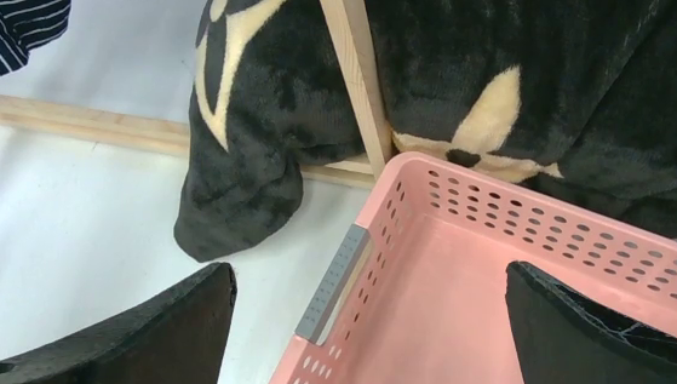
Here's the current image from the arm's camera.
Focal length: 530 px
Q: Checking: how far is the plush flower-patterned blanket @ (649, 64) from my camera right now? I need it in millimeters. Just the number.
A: 261
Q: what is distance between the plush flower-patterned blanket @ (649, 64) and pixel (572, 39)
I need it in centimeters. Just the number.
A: 4.2
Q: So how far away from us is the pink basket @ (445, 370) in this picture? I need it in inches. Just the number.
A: 14.5
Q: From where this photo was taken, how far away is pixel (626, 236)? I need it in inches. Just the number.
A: 12.1
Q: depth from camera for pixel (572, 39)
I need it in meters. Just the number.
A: 0.266
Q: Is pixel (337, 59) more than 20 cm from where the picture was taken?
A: yes
